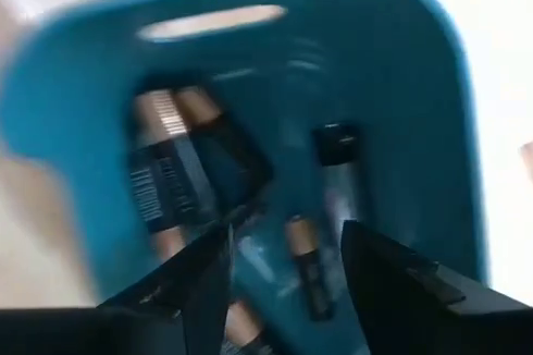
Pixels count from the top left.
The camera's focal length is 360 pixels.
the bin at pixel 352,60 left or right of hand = Right.
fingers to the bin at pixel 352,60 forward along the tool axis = 3.9cm.
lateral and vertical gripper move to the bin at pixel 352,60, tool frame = Right 2.4cm, up 5.0cm.
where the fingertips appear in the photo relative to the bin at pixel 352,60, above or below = Below.
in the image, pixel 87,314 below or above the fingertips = Below.
